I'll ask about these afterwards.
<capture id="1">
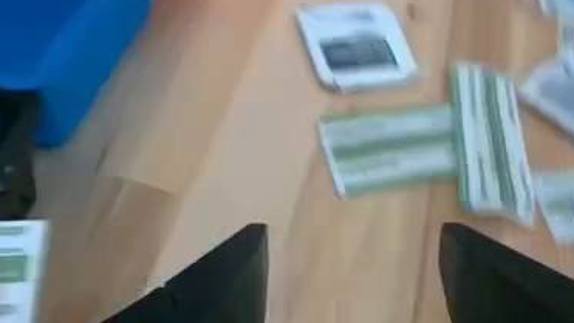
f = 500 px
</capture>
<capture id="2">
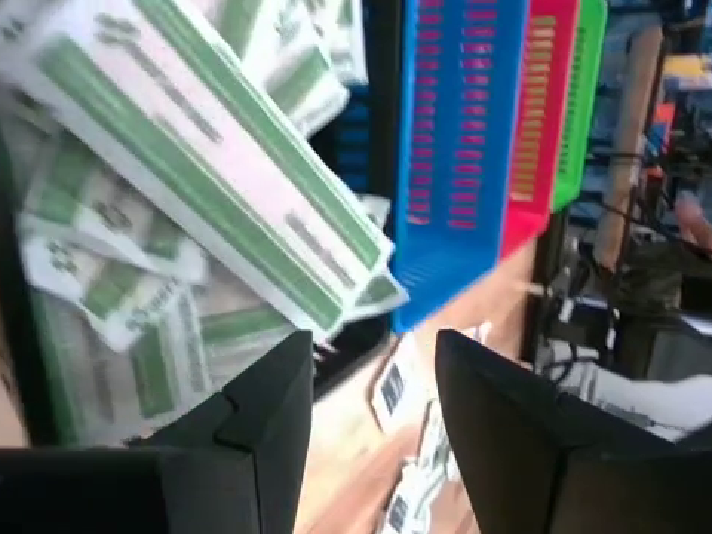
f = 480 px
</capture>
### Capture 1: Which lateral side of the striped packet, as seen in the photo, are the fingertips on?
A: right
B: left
B

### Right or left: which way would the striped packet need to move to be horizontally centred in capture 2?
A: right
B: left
A

